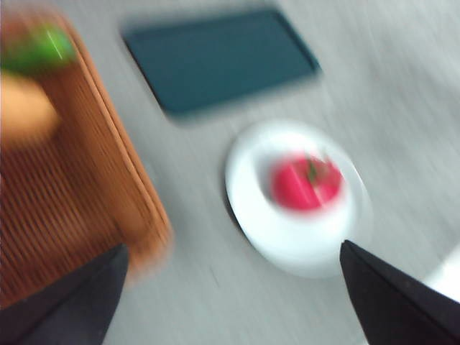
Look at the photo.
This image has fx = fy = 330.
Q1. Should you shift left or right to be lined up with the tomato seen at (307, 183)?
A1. right

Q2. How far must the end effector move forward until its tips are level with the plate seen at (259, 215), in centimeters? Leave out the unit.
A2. 23.8

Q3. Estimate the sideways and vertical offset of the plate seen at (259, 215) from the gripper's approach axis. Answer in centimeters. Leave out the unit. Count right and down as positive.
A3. +2.7, +11.1

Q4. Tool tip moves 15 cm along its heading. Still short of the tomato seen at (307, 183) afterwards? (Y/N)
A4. Y

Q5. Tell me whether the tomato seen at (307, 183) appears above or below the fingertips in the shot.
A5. above

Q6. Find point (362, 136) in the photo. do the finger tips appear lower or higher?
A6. lower

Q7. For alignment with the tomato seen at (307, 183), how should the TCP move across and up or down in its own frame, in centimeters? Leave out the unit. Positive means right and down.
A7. +7.7, +6.5

